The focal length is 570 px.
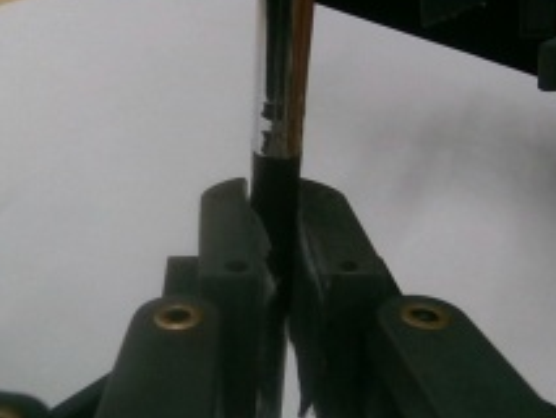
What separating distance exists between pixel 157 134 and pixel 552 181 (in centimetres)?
27.0

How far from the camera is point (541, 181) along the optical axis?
406mm

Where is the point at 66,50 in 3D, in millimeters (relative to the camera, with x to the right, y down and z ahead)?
(-159, -119, 406)

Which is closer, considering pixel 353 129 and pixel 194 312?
pixel 194 312

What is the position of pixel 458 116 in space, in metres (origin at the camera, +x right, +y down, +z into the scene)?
(0.138, -0.073, 0.455)

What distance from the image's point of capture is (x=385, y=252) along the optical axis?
12.30 inches

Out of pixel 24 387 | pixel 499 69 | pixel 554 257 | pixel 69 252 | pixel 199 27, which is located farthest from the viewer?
pixel 499 69

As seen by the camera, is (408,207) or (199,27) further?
(199,27)

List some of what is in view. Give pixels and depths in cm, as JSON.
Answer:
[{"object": "pen", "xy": [285, 45], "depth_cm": 8.0}]

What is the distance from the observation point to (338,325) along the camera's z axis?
0.078 metres

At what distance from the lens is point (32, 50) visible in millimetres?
396

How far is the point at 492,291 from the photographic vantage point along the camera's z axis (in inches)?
12.10

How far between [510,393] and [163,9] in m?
0.503

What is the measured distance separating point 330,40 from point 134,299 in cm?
35.2

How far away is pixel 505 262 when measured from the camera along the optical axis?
32.9 centimetres

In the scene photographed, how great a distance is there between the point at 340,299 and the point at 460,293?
0.789ft

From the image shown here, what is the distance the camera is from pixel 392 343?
0.067 m

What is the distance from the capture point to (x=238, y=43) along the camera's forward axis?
47.9cm
